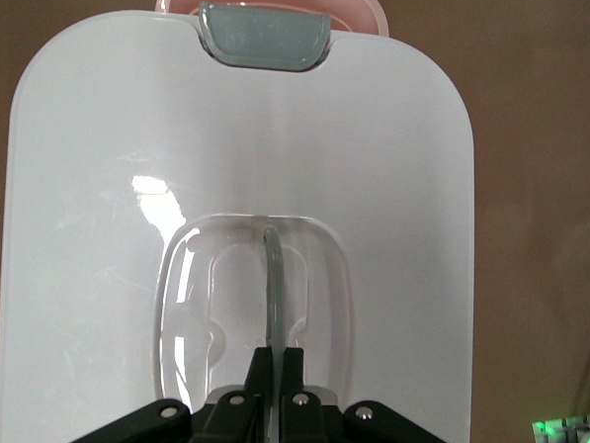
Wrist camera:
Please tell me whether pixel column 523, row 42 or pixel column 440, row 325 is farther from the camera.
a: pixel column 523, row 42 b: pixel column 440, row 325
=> a
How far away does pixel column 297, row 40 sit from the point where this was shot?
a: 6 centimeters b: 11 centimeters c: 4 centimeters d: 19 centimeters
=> d
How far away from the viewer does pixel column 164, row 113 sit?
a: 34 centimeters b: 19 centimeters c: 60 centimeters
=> b
